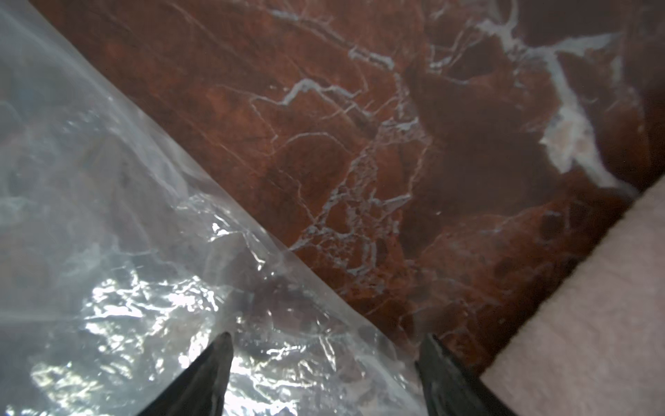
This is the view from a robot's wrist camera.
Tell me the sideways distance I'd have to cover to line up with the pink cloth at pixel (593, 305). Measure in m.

Probably 0.086 meters right.

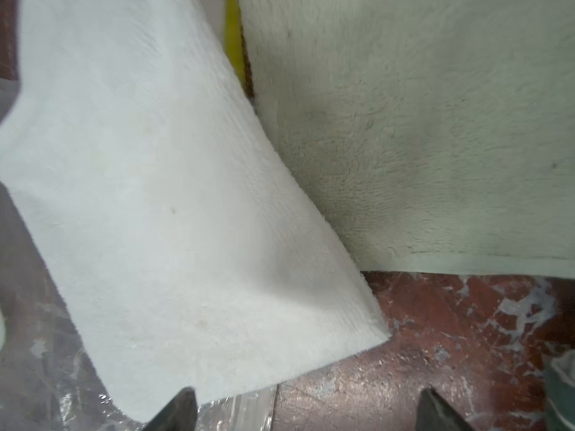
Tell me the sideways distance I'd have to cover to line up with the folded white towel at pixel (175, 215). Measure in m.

Probably 0.063 meters left.

